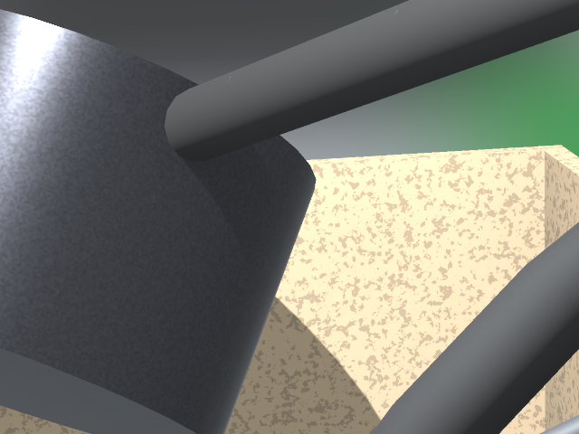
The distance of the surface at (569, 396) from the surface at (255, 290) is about 0.181 m.
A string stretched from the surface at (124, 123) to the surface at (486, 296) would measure 0.240 m.
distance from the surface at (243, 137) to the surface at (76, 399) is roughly 0.113 m
